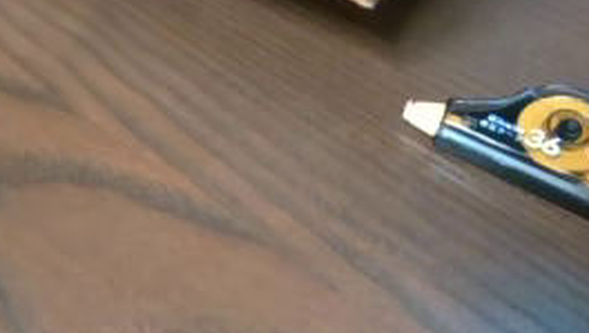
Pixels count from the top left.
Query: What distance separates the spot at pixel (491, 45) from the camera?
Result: 27.9 cm.
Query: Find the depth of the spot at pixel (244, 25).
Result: 27.3 cm.
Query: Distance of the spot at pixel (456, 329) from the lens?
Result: 21.1 cm.
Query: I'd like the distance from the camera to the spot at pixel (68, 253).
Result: 21.0 cm.
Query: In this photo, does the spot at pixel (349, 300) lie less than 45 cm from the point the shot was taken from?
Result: Yep.
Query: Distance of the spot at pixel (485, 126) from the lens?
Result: 24.1 cm.
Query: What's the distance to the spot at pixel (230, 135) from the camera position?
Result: 24.3 cm.
